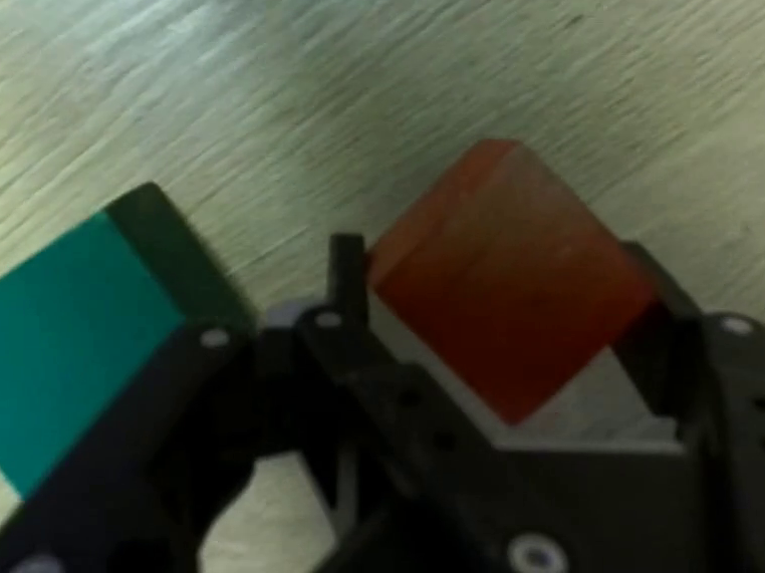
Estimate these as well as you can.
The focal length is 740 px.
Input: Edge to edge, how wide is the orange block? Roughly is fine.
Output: 46 mm.
